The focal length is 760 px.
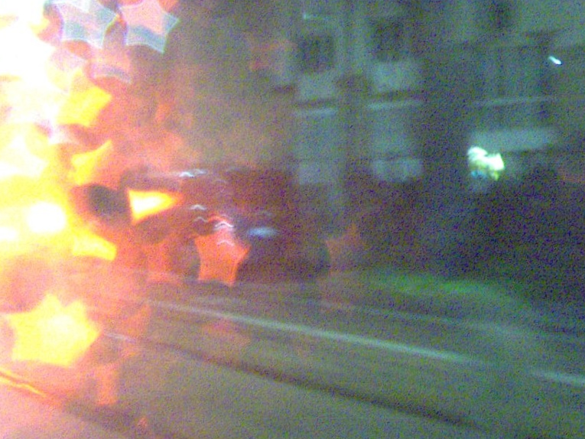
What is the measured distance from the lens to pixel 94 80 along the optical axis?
128 ft

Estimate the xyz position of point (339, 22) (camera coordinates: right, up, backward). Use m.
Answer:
(1.61, 6.61, -26.00)

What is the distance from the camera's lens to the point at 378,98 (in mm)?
24829

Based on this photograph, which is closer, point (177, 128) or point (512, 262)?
point (512, 262)

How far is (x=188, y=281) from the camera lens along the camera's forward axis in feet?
43.4

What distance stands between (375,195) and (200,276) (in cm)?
806

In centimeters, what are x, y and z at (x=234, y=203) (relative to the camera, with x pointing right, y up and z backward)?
(-98, 27, -1345)

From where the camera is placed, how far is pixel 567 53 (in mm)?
19659

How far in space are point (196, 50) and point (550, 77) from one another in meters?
17.6

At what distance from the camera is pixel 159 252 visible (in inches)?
582

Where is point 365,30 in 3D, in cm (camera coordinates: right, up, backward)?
(244, 613, -2514)

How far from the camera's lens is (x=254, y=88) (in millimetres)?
37748

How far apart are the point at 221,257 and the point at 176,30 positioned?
23434 mm

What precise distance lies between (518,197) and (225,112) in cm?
2153

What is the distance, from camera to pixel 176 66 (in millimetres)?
34781

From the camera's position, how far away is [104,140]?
3772 centimetres

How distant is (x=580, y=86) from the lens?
19.4 m

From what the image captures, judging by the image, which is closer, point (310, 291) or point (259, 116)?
point (310, 291)

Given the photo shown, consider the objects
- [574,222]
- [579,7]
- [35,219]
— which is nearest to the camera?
[35,219]

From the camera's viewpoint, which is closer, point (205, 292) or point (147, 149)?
point (205, 292)

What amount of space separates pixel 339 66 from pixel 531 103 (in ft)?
24.4

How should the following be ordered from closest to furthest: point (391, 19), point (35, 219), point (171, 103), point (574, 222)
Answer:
point (35, 219)
point (574, 222)
point (391, 19)
point (171, 103)

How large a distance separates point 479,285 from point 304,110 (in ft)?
60.8
